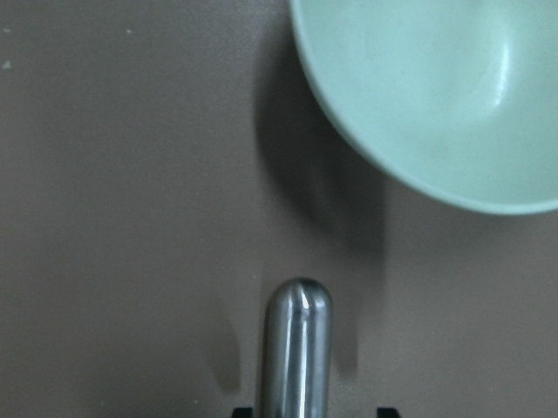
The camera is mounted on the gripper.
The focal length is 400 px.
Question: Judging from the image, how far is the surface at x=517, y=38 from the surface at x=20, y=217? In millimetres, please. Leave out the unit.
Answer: 212

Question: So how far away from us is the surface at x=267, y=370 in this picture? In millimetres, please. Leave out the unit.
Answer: 162

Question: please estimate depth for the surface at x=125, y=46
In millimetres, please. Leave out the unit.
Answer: 156

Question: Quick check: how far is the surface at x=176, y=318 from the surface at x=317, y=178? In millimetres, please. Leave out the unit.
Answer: 81

